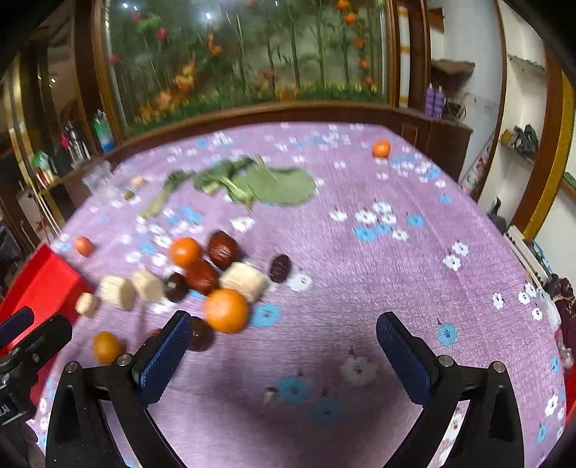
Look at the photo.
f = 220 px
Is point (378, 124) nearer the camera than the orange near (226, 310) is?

no

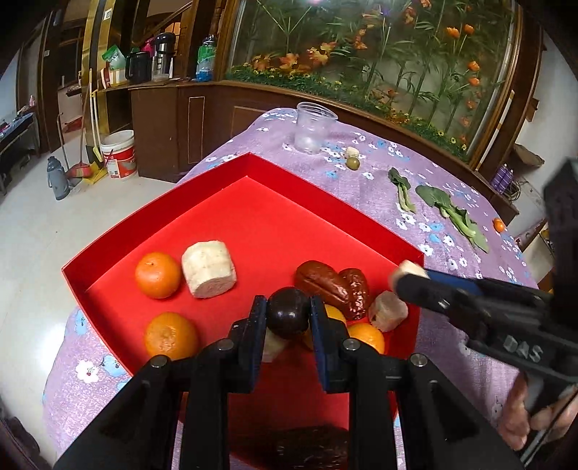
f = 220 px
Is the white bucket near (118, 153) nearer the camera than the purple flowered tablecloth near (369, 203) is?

no

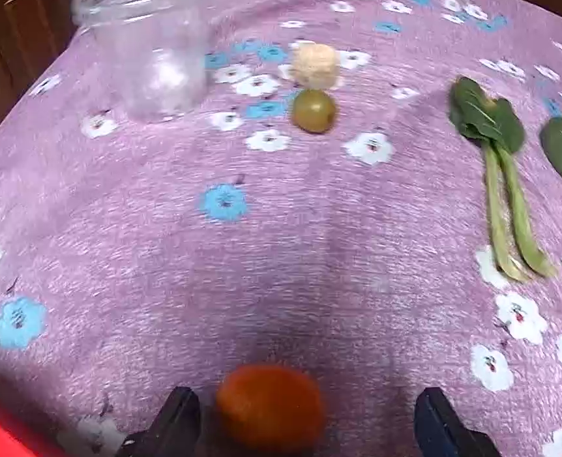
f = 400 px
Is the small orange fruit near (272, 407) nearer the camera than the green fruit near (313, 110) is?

yes

